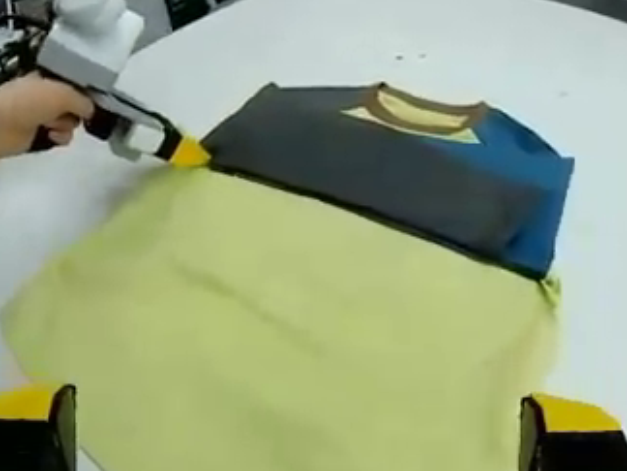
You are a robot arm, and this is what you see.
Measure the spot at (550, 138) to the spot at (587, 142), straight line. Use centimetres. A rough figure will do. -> 5 cm
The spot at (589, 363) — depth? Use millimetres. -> 203 mm
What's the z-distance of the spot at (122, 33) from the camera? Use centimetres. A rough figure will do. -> 24 cm
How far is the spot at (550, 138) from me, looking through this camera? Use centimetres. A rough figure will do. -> 36 cm
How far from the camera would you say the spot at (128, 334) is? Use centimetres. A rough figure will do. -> 25 cm
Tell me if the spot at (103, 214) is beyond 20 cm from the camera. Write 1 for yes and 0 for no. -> 1
